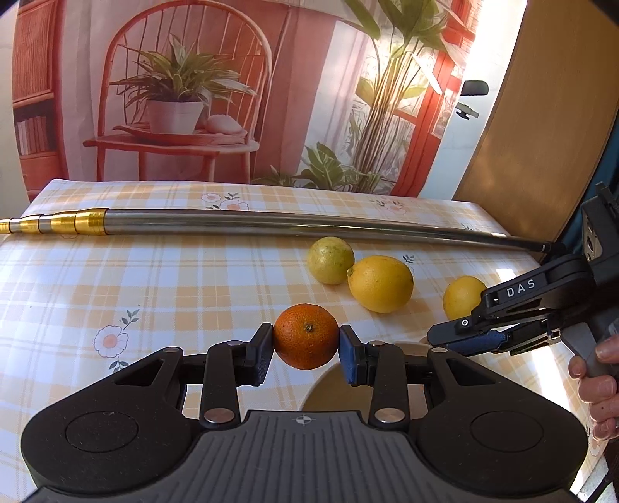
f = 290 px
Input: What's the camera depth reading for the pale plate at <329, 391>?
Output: Around 18.4 cm
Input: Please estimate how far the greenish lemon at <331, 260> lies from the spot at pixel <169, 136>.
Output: Around 56.5 cm
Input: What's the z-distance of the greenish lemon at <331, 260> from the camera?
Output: Around 27.4 cm
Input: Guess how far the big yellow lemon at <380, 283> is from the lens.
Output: Around 25.1 cm
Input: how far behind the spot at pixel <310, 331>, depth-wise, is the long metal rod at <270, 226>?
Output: Around 17.6 cm
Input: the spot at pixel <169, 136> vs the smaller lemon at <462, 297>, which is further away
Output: The spot at pixel <169, 136>
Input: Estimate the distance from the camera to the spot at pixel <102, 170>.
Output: Around 60.5 cm
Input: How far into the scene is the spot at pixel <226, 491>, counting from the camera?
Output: Around 3.6 cm
